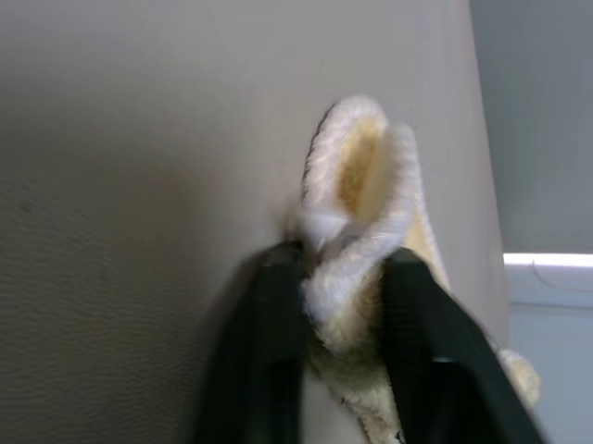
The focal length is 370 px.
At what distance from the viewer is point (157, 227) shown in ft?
0.224

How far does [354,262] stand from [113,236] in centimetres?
4.6

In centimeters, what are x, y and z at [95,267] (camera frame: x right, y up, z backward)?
(-3.3, -0.7, -6.0)

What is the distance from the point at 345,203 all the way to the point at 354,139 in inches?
0.85

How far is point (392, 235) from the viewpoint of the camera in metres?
0.083

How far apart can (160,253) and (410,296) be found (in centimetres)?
4.8

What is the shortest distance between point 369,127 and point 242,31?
0.158 ft

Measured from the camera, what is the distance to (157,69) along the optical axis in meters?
0.069

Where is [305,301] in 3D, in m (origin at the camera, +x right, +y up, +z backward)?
(0.002, -0.015, -0.073)

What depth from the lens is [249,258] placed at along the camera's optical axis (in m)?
0.085

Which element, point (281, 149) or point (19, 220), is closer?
point (19, 220)

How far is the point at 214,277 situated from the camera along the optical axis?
3.04 inches

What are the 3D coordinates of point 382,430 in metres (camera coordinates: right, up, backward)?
(0.029, -0.070, -0.122)

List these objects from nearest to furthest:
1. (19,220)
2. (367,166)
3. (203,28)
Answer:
(19,220) < (203,28) < (367,166)

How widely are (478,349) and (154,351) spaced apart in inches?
2.33

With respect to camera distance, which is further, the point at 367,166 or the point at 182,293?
the point at 367,166

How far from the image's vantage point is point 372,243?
0.260ft

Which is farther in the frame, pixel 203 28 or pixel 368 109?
pixel 368 109

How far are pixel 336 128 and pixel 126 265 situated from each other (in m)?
0.070

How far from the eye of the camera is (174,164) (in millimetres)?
71

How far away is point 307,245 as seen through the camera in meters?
0.089

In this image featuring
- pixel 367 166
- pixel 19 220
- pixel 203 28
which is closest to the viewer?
pixel 19 220

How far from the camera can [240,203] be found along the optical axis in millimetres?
84
